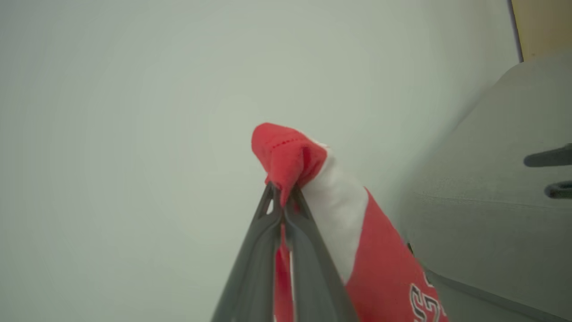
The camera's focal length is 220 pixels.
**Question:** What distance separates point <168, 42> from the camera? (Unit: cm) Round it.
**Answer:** about 35 cm

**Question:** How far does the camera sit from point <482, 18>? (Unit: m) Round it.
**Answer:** about 0.88 m

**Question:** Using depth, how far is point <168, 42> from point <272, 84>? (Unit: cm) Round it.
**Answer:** about 20 cm

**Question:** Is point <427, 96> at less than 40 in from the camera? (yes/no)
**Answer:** yes

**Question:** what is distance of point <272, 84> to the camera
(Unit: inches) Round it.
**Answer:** about 18 in

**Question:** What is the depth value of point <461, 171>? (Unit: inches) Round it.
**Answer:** about 18 in

